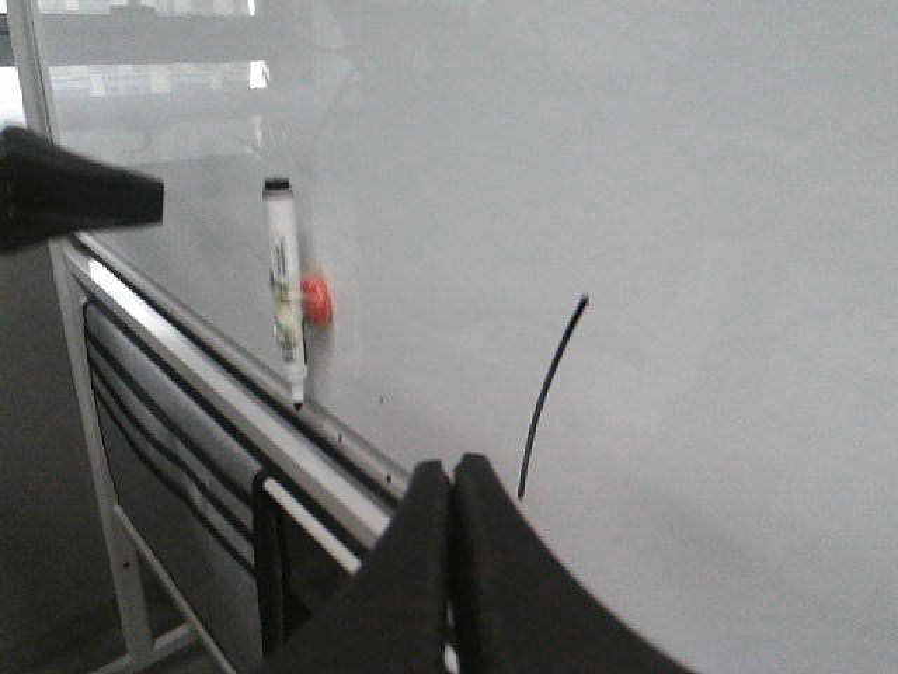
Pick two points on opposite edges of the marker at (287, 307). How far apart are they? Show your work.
Actual size ~ 12.8 cm
Endpoints: (277, 179), (296, 407)
Size in pixels = sqrt((296 - 277)**2 + (407 - 179)**2) = 229 px
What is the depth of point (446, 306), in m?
0.304
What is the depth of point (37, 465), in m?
0.963
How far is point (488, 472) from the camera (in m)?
0.104
